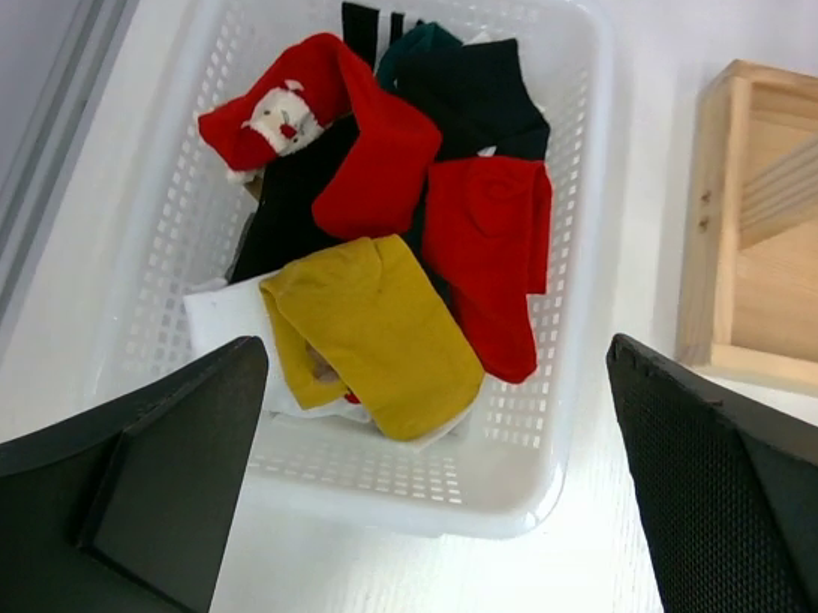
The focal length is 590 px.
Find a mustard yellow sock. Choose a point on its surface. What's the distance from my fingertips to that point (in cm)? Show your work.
Where the fingertips would meet: at (431, 350), depth ~ 14.9 cm
Mustard yellow sock: at (361, 300), depth ~ 33.3 cm
Forward = object depth - fingertip depth = 33.3 - 14.9 = 18.4 cm
Right of the fingertips ~ -3.8 cm
Down from the fingertips ~ -0.5 cm
Straight-line distance = sqrt(forward**2 + right**2 + down**2) = sqrt(18.4**2 + (-3.8)**2 + (-0.5)**2) = 18.8 cm
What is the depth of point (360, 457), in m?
0.366
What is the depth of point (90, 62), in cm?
47.8
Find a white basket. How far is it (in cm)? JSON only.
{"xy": [487, 480], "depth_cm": 35.2}
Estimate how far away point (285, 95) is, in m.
0.356
